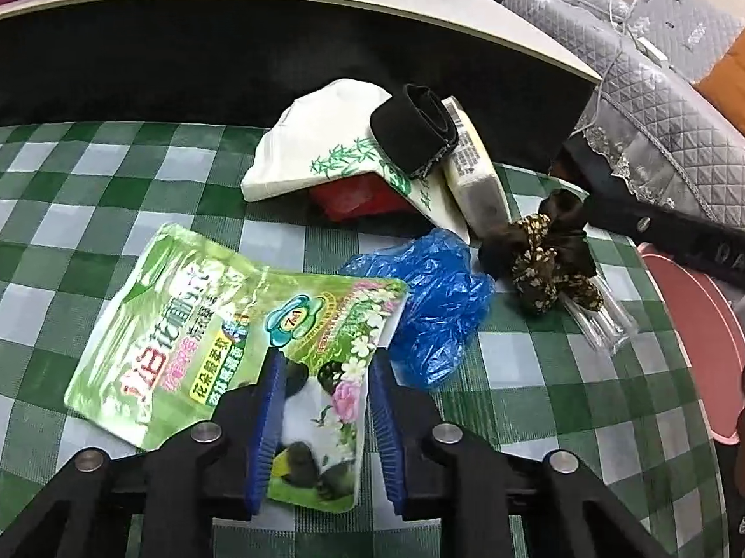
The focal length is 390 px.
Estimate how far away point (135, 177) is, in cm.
20.8
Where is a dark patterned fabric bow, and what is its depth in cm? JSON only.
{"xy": [542, 250], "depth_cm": 18.1}
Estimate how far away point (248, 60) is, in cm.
22.0
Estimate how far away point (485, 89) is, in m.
0.234
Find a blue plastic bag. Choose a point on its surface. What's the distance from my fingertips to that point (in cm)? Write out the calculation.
Where the fingertips would meet: at (327, 363), depth: about 13.1 cm
Blue plastic bag: at (450, 298), depth: about 15.2 cm
Forward = object depth - fingertip depth = 15.2 - 13.1 = 2.1 cm
Right of the fingertips: about 4.9 cm
Down from the fingertips: about -2.0 cm
Distance = sqrt(forward^2 + right^2 + down^2) = sqrt(2.1^2 + 4.9^2 + (-2.0)^2) = 5.7 cm
